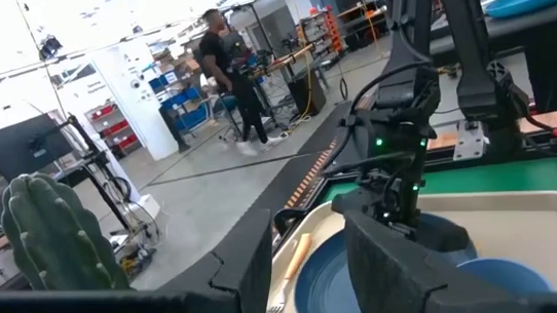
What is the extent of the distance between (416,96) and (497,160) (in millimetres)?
368

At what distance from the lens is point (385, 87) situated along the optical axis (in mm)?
427

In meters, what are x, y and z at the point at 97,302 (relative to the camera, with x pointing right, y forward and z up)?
(-0.019, 0.035, -0.016)

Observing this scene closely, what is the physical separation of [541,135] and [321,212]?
45.1cm

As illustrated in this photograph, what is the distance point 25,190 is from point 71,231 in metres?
0.052

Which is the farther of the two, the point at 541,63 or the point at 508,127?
the point at 541,63

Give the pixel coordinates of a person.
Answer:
[224,75]

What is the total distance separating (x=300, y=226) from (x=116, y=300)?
703 millimetres

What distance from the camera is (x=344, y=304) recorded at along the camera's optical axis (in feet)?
1.575

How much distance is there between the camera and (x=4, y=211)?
0.286 metres

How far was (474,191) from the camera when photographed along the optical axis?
601 mm

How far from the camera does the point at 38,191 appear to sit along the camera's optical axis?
11.33 inches

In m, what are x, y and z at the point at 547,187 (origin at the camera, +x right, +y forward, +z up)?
(0.431, 0.526, -0.050)

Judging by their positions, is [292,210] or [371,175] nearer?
[371,175]

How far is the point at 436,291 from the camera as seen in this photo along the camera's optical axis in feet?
0.186

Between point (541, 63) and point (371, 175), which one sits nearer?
point (371, 175)

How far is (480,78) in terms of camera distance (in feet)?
1.805

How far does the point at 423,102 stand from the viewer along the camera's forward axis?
0.396m
